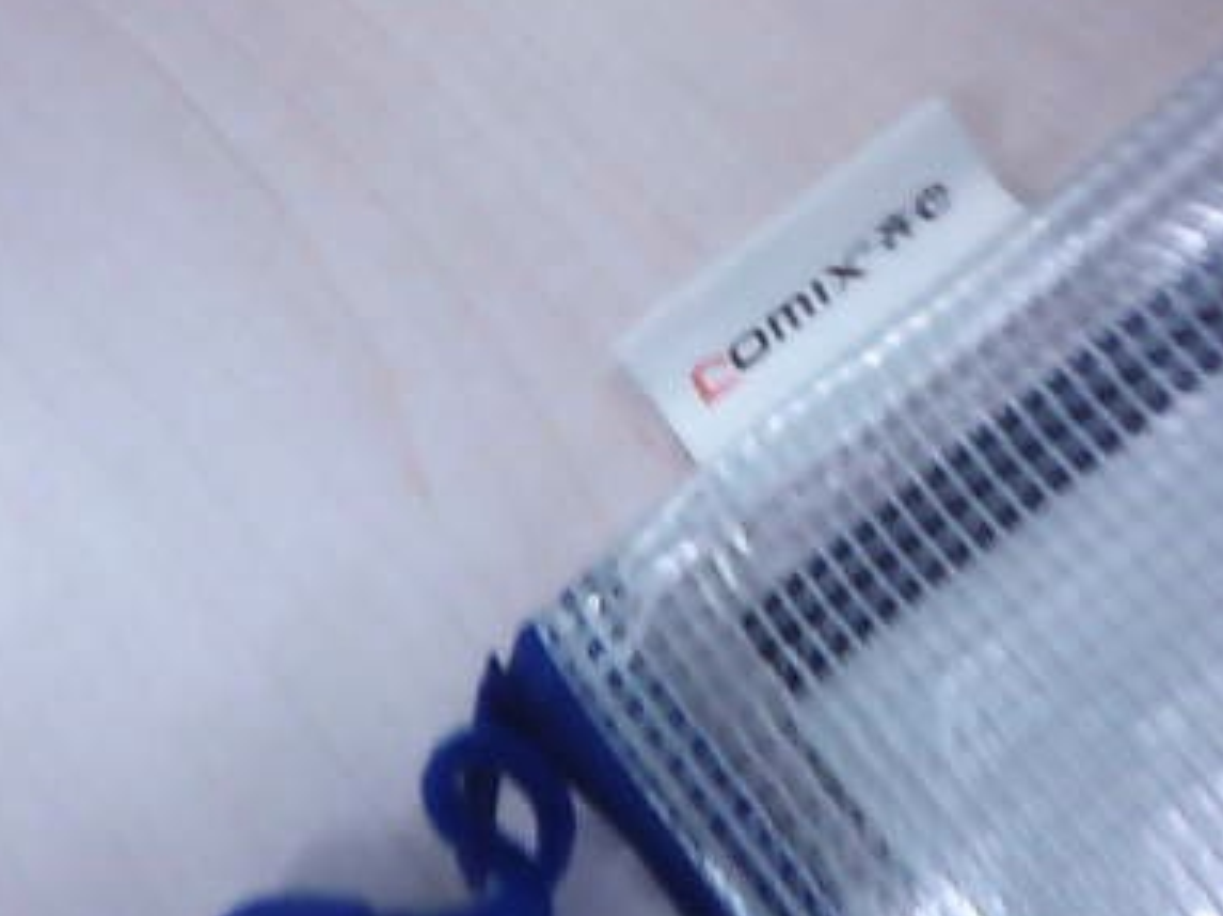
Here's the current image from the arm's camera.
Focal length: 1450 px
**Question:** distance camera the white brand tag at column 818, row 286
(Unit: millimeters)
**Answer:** That's 159 mm.

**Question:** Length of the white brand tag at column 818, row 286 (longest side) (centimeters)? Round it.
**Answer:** Estimated 4 cm.

